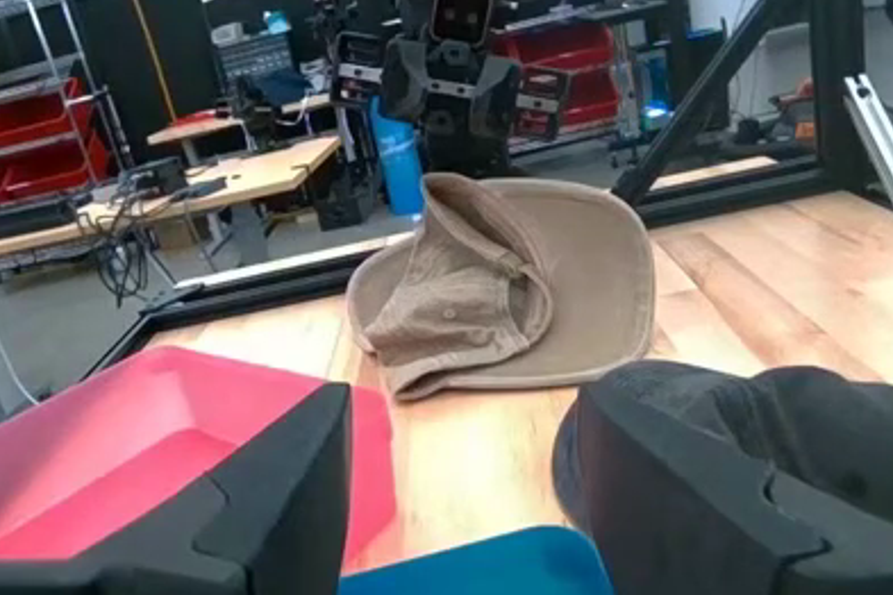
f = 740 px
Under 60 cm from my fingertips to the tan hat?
Yes
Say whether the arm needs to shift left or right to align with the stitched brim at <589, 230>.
right
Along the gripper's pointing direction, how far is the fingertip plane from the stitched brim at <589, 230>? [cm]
42.0
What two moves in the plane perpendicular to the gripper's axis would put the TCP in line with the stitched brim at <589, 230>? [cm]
12.4 to the right; 8.3 down
